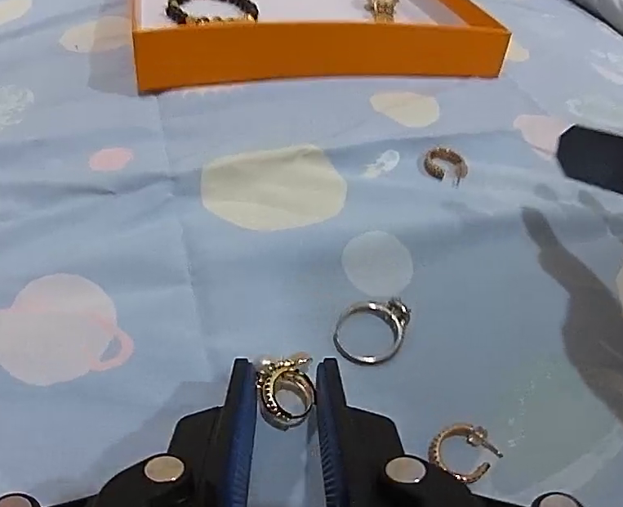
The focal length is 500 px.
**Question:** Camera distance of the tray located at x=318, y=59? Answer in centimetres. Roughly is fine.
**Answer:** Roughly 24 cm.

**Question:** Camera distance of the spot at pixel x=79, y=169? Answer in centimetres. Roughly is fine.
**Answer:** Roughly 19 cm.

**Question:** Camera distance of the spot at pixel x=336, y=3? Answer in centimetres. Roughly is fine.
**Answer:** Roughly 33 cm.

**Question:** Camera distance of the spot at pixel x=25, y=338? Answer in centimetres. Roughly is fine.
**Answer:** Roughly 13 cm.

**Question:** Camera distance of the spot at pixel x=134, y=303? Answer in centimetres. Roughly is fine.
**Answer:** Roughly 15 cm.

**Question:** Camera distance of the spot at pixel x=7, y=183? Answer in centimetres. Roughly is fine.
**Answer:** Roughly 18 cm.

